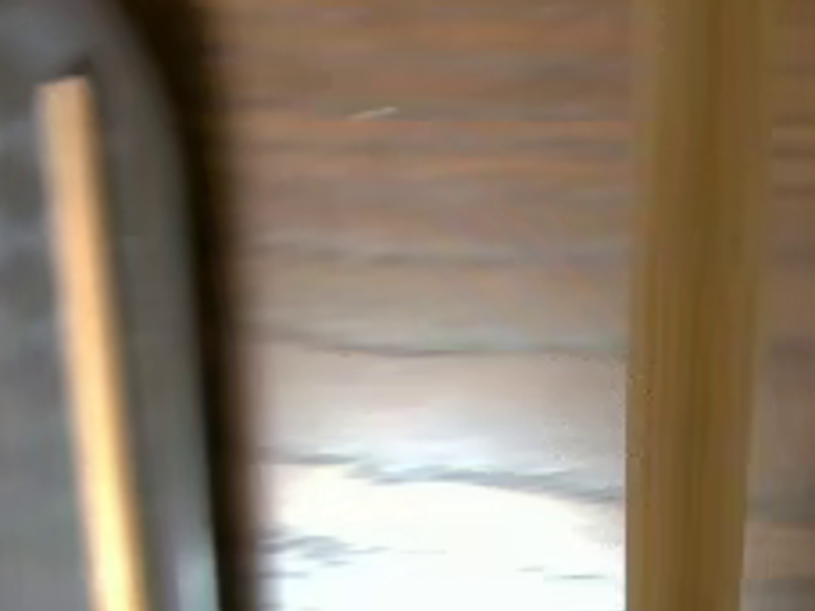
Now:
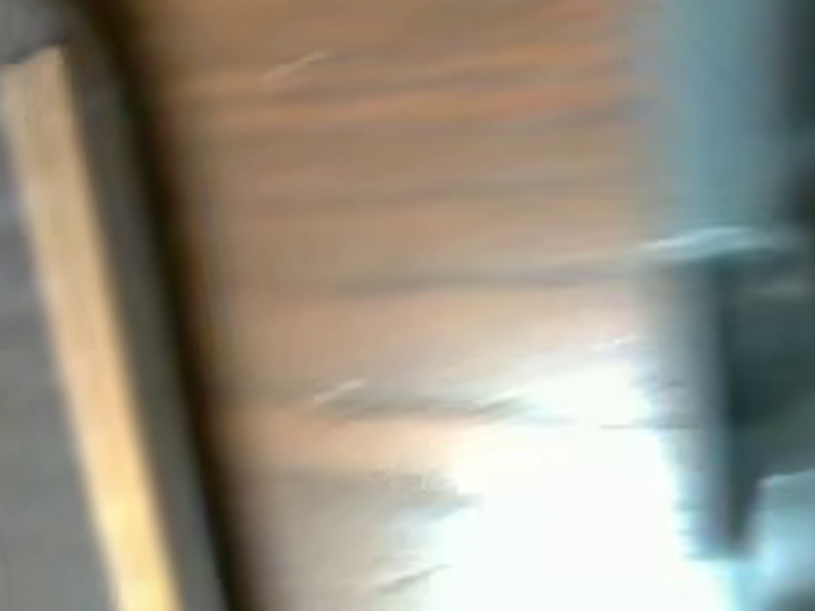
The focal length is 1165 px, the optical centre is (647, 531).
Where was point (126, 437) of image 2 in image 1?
[127, 492]
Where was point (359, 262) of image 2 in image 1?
[423, 321]
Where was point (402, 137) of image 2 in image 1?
[489, 197]
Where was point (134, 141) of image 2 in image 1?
[179, 176]
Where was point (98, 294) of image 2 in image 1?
[114, 337]
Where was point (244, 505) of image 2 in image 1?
[255, 568]
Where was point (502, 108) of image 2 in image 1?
[601, 177]
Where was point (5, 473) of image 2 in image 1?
out of view
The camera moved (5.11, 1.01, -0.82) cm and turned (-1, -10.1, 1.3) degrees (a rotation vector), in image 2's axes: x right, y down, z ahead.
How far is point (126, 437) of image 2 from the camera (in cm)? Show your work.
Same point in image 1: (127, 492)
Lens distortion: small
With the camera's turn undone = (127, 492) rotated by (1, 10.1, -1.3) degrees = (356, 483)
Shift in x = 356 − 126 = 230 px
Pixels from centre = 356 − 647 = -291 px
Depth = (focal length × move right − pixels from centre × move ahead) ÷ shift = (1165 × 5.11 − (-291) × (-0.82)) ÷ 230 = (5953.15 − 238.62) ÷ 230 = 5714.53 ÷ 230 = 24.8 cm
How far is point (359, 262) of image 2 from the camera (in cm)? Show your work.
Same point in image 1: (423, 321)
Lens distortion: small
With the camera's turn undone = (423, 321) rotated by (1, 10.1, -1.3) degrees = (626, 307)
Shift in x = 626 − 359 = 267 px
Pixels from centre = 626 − 647 = -21 px
Depth = (focal length × move right − pixels from centre × move ahead) ÷ shift = (1165 × 5.11 − (-21) × (-0.82)) ÷ 267 = (5953.15 − 17.22) ÷ 267 = 5935.93 ÷ 267 = 22.2 cm
